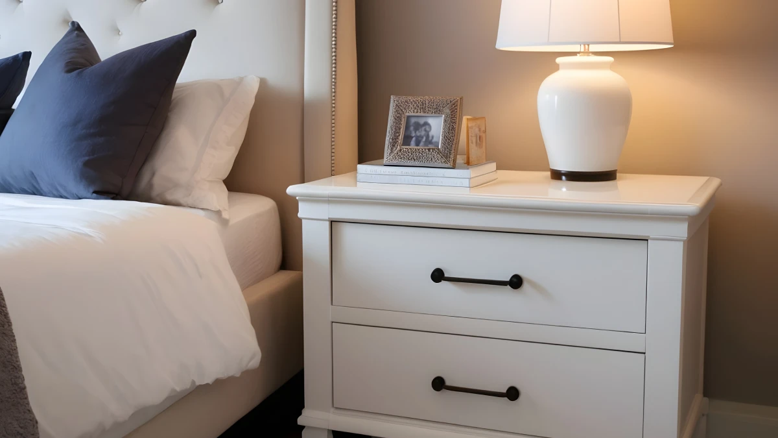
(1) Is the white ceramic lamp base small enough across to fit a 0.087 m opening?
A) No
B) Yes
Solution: A
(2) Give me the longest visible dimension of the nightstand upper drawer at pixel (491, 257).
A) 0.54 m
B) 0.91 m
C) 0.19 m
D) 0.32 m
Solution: A
